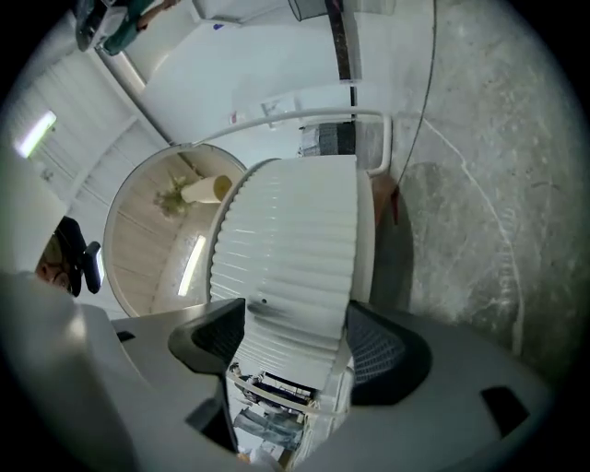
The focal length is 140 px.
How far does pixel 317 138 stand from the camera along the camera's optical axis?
2.533ft

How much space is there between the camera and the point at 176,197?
0.470 m

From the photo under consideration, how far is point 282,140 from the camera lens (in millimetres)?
1487

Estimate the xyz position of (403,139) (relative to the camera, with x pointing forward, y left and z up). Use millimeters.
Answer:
(100, -105, 93)

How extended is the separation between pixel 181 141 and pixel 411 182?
2.813m

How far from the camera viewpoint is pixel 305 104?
873 millimetres

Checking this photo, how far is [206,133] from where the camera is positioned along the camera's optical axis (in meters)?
1.421

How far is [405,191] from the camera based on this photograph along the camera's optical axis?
105 mm

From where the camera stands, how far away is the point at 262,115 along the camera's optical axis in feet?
3.512

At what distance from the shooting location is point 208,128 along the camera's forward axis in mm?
1360

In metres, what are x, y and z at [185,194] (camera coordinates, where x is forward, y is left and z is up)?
(0.470, 0.443, 0.162)

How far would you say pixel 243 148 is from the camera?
1687mm

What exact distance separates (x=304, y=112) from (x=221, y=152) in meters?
0.300

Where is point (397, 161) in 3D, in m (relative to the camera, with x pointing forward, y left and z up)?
(0.119, -0.109, 0.078)
